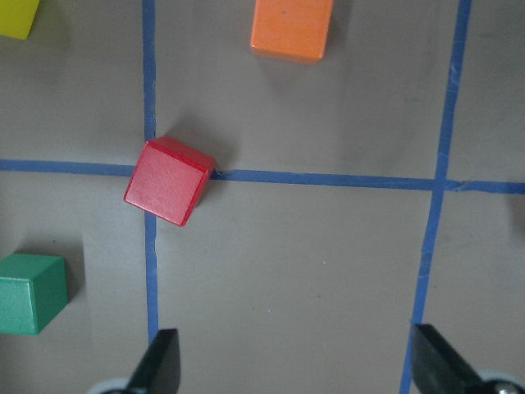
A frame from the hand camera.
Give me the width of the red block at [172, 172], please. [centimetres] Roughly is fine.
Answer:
Somewhere near 5 centimetres.
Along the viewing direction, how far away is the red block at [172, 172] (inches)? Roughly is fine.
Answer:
11 inches from the camera.
